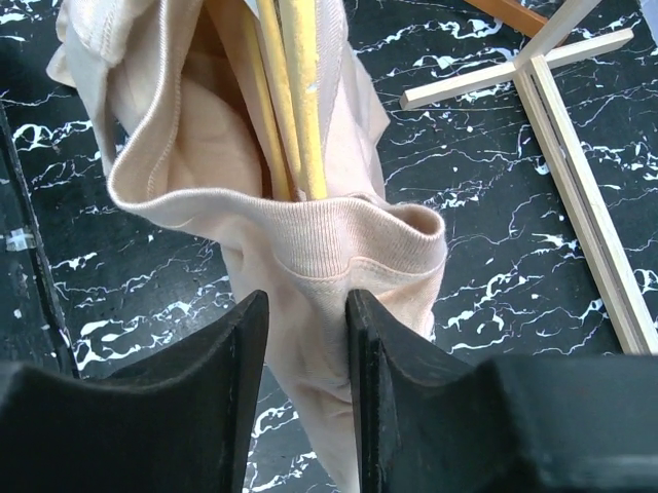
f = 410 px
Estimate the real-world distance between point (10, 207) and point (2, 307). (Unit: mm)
95mm.
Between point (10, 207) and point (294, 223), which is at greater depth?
Point (10, 207).
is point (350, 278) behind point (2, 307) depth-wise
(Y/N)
N.
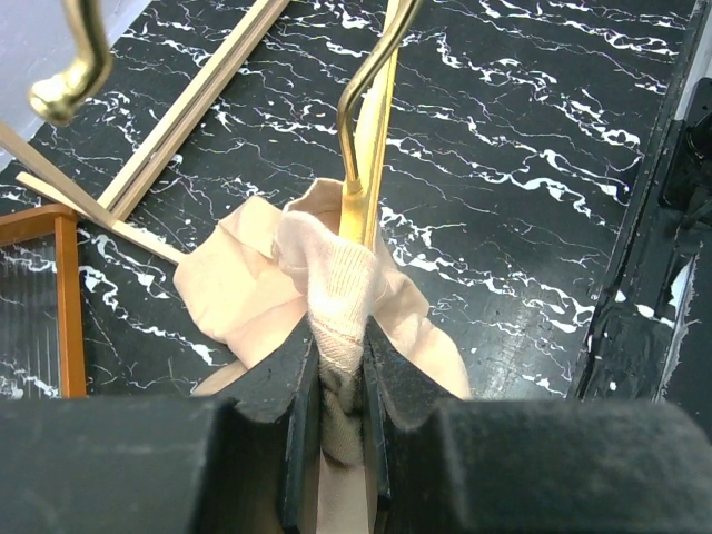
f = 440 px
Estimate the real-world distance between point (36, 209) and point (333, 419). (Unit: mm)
498mm.
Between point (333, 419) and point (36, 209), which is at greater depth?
Point (36, 209).
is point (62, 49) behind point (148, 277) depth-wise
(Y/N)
Y.
